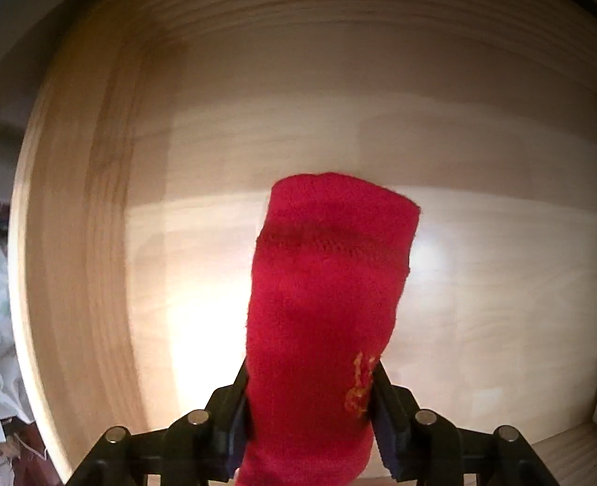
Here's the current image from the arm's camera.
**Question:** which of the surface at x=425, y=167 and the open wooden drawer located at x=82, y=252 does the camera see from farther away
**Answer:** The surface at x=425, y=167.

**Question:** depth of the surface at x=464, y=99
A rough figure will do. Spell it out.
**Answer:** Fourteen centimetres.

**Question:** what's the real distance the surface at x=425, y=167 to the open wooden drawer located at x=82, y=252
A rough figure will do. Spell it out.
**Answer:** Eighteen centimetres.

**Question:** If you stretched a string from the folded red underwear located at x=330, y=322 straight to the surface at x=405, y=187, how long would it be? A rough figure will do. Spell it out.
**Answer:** Nine centimetres.

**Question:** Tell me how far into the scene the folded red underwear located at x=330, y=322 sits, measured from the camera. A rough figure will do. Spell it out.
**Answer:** Nine centimetres.

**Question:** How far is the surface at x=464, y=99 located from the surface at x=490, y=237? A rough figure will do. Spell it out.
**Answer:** Nine centimetres.

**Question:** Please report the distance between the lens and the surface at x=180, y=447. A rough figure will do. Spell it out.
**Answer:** Six centimetres.

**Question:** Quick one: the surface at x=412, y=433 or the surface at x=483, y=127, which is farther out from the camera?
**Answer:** The surface at x=483, y=127.

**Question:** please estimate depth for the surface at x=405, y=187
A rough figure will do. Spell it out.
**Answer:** Fourteen centimetres.

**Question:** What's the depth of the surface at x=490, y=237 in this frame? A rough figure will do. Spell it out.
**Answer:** Thirteen centimetres.

